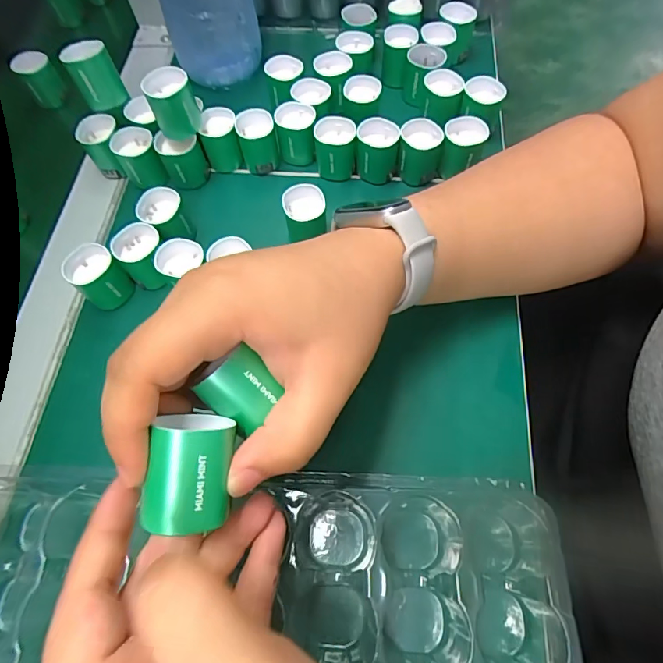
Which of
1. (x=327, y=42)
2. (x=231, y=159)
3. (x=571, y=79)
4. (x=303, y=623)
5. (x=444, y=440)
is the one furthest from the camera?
(x=571, y=79)

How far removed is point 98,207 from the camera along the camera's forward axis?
0.34 metres

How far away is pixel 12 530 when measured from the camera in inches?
9.28

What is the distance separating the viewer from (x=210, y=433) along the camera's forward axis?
150 mm

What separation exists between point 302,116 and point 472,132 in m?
0.13

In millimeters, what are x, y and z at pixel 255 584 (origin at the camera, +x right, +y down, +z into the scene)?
(-30, 99, 172)

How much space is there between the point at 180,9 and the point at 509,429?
38.5cm

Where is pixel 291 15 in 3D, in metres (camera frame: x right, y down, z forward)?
(-0.039, -0.310, 0.434)

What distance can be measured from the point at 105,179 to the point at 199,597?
0.34 m

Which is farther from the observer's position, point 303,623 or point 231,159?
point 231,159

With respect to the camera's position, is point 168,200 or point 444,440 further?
point 168,200

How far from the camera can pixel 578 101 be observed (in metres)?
1.42

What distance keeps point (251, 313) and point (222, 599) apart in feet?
0.28

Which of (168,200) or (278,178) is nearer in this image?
(168,200)

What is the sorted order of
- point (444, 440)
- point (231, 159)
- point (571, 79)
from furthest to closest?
point (571, 79), point (231, 159), point (444, 440)

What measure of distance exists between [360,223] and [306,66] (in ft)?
0.69

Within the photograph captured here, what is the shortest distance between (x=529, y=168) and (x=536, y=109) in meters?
1.40

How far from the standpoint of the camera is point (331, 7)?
422 millimetres

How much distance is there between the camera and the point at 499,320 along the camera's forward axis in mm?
278

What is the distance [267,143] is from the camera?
12.92 inches

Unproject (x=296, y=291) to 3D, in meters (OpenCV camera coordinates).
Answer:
(-0.013, -0.015, 0.161)

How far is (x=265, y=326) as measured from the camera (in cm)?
15.7

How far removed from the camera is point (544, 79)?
1436 millimetres
